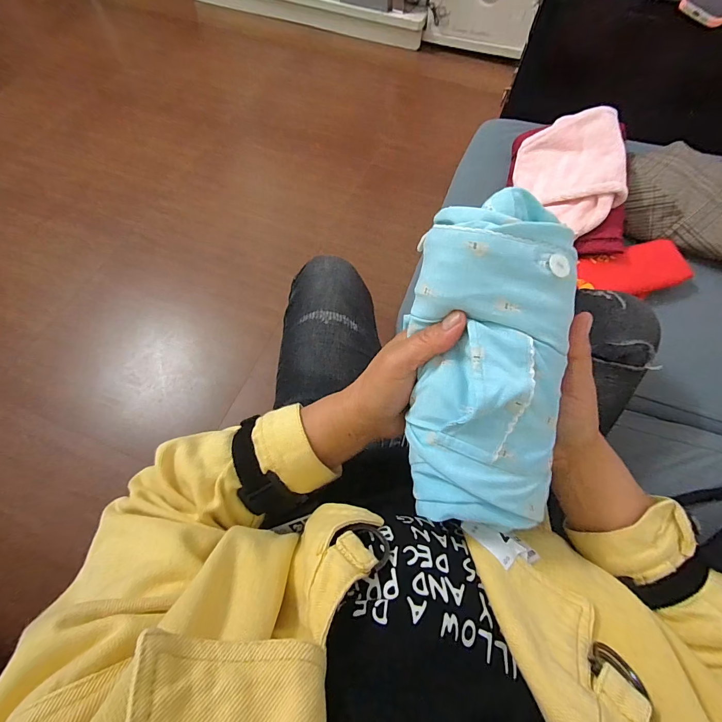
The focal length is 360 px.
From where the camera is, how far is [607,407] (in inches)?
18.36

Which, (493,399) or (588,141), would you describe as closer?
(493,399)

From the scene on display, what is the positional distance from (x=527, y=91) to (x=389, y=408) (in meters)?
0.961

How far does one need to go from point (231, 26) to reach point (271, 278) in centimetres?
179.1

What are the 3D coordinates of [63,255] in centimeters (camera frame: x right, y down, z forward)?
(-101.3, -35.9, 124.1)

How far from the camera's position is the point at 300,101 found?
5.688 feet

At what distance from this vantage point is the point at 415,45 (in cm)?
182.5

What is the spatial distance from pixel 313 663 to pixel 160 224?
59.05 inches

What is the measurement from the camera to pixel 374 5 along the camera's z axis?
1.767 metres

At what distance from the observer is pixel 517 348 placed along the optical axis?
0.763ft

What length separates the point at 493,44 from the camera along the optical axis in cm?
177.5

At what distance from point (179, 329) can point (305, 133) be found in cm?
107.4

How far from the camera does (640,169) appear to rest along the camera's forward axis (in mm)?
684

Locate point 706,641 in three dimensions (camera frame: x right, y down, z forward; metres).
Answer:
(0.241, 0.196, 0.254)

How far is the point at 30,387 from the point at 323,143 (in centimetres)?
138.9

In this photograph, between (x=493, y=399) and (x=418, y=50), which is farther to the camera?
(x=418, y=50)

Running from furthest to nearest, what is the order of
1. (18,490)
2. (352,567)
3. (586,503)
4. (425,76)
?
1. (425,76)
2. (18,490)
3. (586,503)
4. (352,567)

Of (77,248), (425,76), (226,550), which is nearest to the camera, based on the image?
(226,550)

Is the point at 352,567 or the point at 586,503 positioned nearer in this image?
the point at 352,567

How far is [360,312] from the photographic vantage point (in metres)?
0.626

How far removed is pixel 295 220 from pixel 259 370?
675mm

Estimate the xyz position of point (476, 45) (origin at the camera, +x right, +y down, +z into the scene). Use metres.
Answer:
(0.573, -1.568, 1.810)

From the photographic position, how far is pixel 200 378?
3.458 feet
